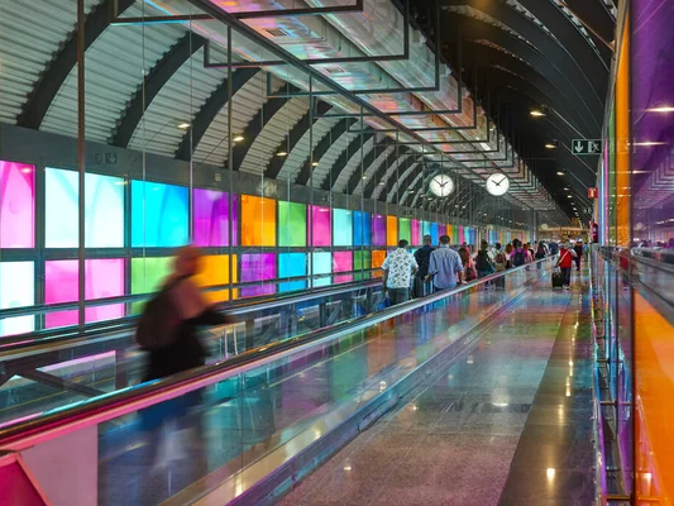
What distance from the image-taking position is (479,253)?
2353 cm

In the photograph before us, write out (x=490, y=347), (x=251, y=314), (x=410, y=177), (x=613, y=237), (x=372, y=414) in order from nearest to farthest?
(x=613, y=237) < (x=372, y=414) < (x=251, y=314) < (x=490, y=347) < (x=410, y=177)

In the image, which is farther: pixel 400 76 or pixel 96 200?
pixel 400 76

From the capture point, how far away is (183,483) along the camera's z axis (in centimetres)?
410

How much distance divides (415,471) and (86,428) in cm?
320

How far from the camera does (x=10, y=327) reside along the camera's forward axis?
22.0ft

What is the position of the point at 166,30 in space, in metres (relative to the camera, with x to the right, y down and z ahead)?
(-1.98, -2.58, 9.93)

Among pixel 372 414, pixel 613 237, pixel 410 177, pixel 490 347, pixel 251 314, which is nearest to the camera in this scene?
pixel 613 237

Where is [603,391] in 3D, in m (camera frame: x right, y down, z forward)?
(2.10, 1.09, 6.76)

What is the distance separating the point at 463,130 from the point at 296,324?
11408mm

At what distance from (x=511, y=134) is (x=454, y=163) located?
6787mm

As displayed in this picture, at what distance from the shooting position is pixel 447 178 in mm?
27201

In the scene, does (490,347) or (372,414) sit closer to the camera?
(372,414)

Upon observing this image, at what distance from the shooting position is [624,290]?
11.1ft

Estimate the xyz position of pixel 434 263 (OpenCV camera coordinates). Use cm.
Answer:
(174, 19, 1529)

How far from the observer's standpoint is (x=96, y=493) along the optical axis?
10.3ft

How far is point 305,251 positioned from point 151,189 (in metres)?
5.88

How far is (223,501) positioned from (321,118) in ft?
37.3

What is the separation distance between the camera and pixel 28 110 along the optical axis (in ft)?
24.1

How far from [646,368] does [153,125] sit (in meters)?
7.86

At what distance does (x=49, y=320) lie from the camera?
288 inches

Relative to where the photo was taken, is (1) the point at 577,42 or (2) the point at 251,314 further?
(1) the point at 577,42

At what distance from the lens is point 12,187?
7.19 m
